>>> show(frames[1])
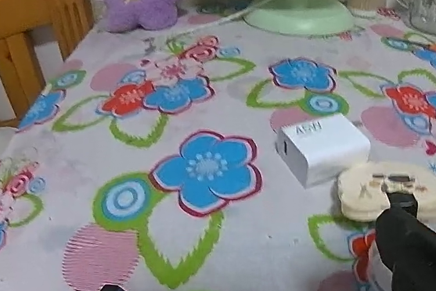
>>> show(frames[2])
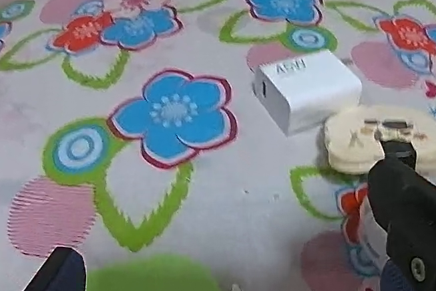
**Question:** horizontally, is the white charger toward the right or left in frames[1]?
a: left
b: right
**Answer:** b: right

